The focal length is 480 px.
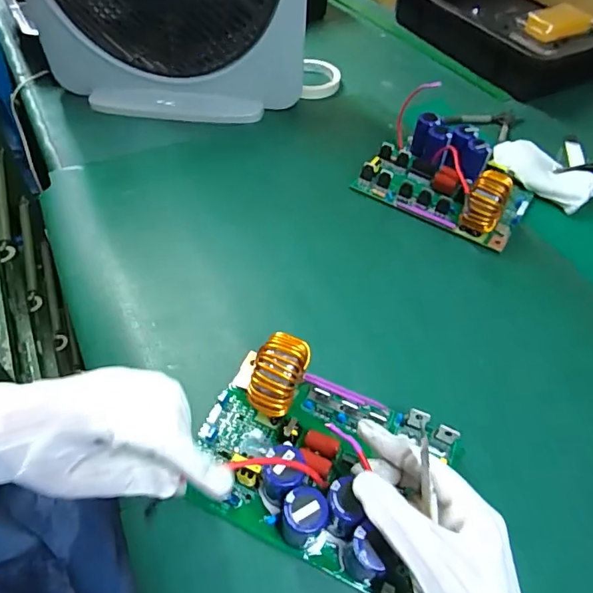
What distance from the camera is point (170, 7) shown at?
1.984ft

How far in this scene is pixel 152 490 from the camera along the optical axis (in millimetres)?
290

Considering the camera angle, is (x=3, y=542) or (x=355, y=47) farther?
(x=355, y=47)

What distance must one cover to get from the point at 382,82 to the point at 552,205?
344mm

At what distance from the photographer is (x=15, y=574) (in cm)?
38.5

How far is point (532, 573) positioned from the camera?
35.5 cm

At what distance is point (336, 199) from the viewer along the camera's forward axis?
0.598 meters

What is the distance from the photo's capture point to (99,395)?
0.928ft

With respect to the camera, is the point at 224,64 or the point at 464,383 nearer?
the point at 464,383

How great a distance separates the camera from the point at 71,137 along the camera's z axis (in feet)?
2.126

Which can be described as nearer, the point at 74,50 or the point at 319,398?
the point at 319,398

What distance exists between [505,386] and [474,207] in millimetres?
195

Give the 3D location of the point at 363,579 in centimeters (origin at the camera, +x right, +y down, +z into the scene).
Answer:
(4.6, 19.5, 33.4)

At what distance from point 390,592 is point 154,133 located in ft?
2.007

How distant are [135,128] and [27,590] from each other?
56.1 centimetres

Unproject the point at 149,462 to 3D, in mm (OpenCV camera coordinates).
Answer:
(-89, 100, 285)

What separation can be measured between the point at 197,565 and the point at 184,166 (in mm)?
476

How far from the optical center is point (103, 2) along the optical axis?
23.82 inches

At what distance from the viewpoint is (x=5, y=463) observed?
27.1cm

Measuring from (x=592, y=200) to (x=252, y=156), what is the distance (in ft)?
1.436

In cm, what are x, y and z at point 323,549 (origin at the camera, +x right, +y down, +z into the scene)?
(1.9, 18.1, 34.4)

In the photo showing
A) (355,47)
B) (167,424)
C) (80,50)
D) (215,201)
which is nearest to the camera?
(167,424)

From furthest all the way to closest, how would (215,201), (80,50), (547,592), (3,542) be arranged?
(80,50) > (215,201) > (3,542) > (547,592)
